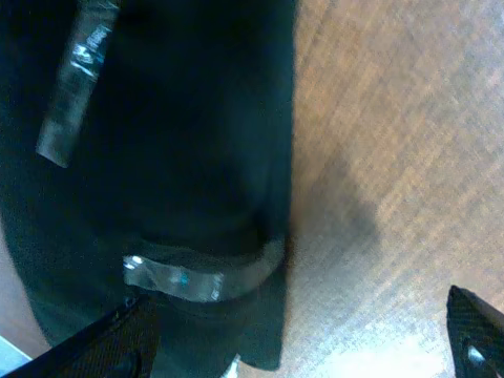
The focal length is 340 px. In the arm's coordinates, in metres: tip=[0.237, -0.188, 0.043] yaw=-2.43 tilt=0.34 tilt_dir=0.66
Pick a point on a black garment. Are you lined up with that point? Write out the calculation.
Black garment: at (175, 180)
Where the gripper would land: (332, 221)
Gap right in the image ≈ -0.057 m
Gap up in the image ≈ 0.019 m
Image right, in the arm's axes = (cos(yaw), sin(yaw)) = (cos(-2.43), sin(-2.43)) = (-0.757, -0.653)
Image up, in the arm's axes = (-sin(yaw), cos(yaw)) = (0.653, -0.757)
Move = gap right × image right + gap up × image up = -0.057 × (-0.757, -0.653) + 0.019 × (0.653, -0.757) = (0.056, 0.023) m
Goal = tip + move = (0.237, -0.188) + (0.056, 0.023) = (0.293, -0.165) m
Length of the move = √(0.056² + 0.023²) = 0.061 m
Lined up (within 0.02 m)? 0.061 ≥ 0.02, so no
